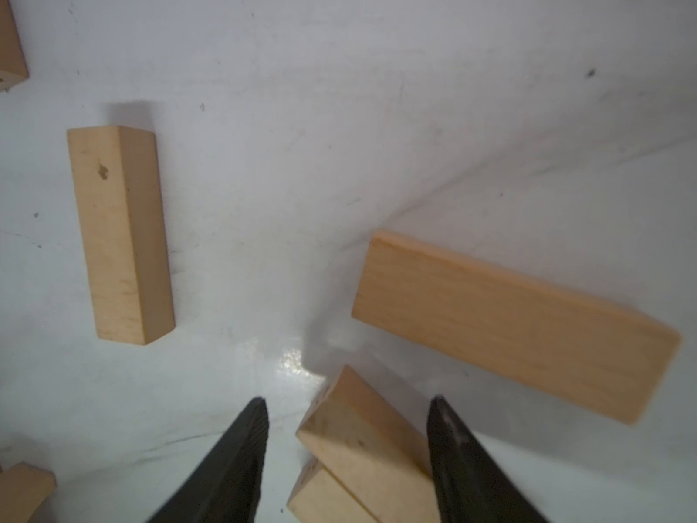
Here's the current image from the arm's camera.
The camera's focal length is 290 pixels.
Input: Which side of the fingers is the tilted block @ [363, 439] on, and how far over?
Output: 7 mm right
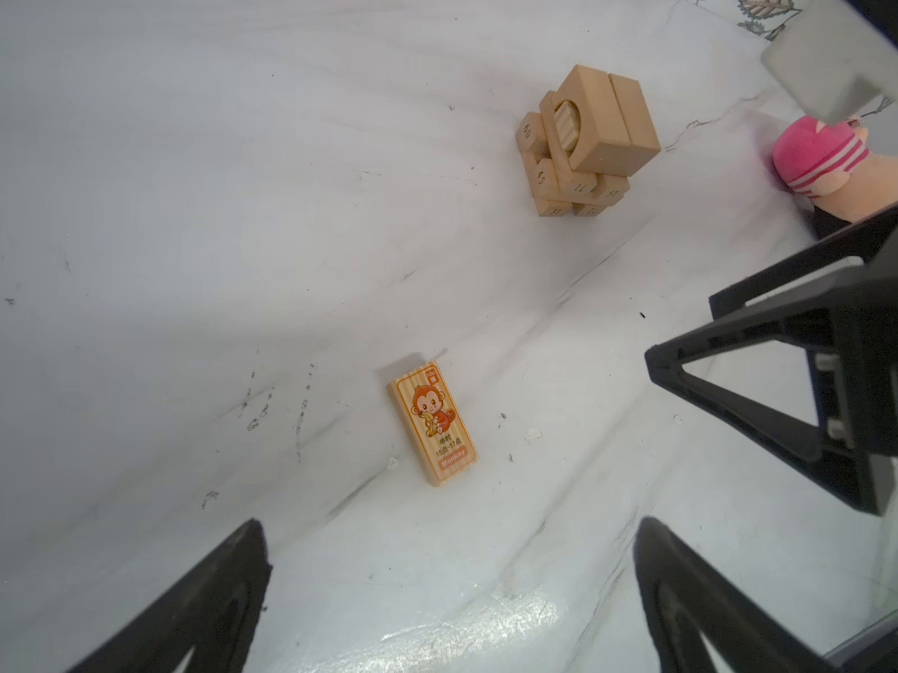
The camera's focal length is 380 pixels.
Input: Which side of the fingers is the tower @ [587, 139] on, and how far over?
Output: 95 mm right
